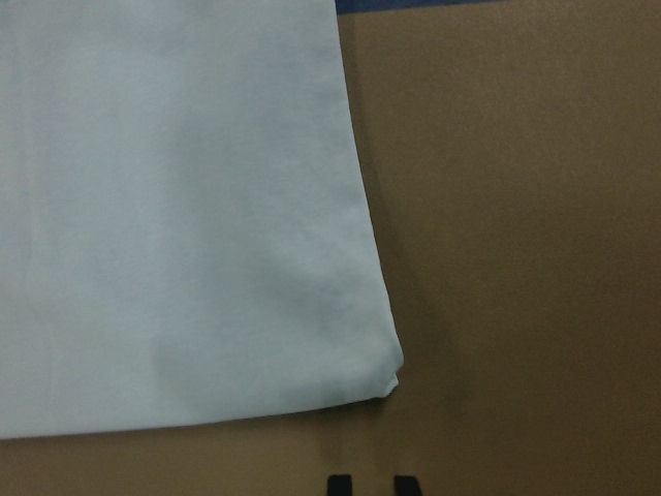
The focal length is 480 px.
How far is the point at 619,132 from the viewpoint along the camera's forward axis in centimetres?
16.9

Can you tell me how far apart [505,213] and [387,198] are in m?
0.04

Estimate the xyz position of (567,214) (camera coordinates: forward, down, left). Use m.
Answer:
(0.169, -0.011, -0.084)

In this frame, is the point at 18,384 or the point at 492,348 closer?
the point at 492,348

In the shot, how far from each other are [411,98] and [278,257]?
80 millimetres

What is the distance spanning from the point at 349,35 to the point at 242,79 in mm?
46

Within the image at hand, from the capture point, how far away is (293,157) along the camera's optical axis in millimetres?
187

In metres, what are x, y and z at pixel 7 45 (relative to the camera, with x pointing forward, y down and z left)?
(0.214, -0.091, 0.146)

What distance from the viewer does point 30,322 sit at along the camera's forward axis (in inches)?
7.83

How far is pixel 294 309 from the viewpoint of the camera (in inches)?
7.14

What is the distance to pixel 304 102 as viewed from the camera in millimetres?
188

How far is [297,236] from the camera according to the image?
18.4 cm

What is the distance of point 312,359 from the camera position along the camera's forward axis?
0.585ft

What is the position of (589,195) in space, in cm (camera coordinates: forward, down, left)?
(16.9, -1.8, -9.1)

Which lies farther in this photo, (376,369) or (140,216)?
(140,216)

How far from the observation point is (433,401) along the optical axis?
17.2 centimetres

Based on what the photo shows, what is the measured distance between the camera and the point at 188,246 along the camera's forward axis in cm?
19.0

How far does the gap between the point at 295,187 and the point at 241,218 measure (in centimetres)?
2.5

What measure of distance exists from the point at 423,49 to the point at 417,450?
14.9 centimetres

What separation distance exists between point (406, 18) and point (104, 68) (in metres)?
0.13
